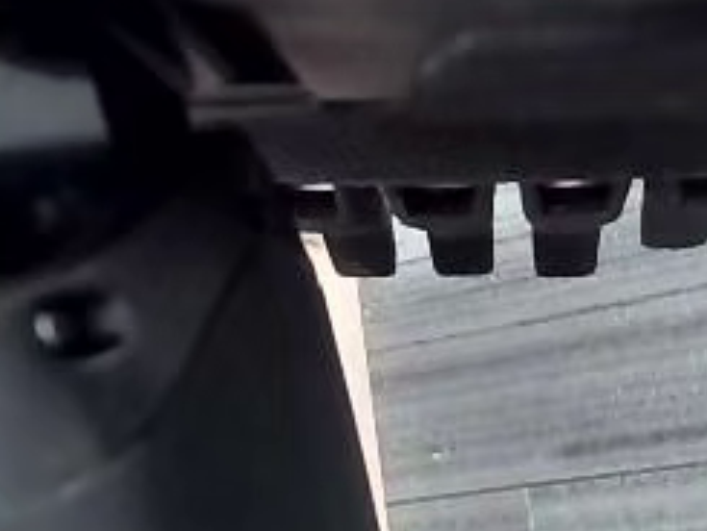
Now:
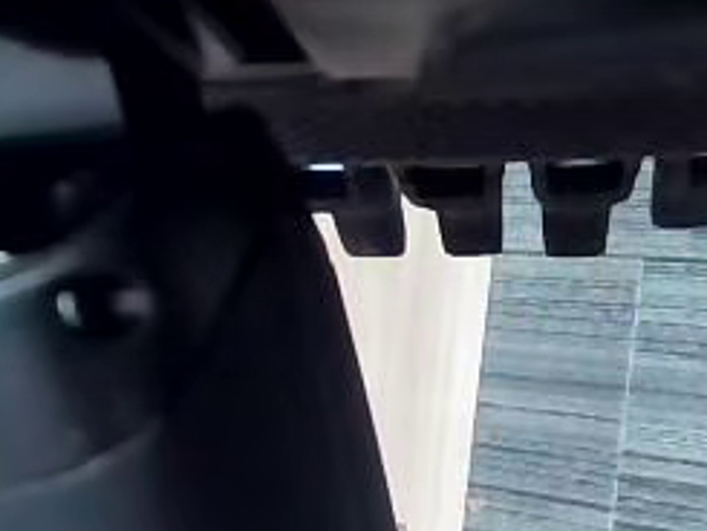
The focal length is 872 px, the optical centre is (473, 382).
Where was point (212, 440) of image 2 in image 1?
on the gripper
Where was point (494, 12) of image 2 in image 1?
on the gripper
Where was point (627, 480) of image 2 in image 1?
out of view
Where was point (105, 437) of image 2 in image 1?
on the gripper
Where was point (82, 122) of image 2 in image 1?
on the gripper
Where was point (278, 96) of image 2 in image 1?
on the gripper
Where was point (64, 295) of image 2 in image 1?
on the gripper
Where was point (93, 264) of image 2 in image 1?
on the gripper
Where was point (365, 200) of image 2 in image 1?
on the gripper
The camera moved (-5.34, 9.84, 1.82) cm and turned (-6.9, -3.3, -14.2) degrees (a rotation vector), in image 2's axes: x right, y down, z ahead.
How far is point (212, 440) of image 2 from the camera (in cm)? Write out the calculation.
Same point in image 1: it moves with the camera, so can't triangulate
Depth by eye ≈ 5.5 cm
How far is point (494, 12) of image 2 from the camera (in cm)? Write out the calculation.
Same point in image 1: it moves with the camera, so can't triangulate
Depth by eye ≈ 5.0 cm
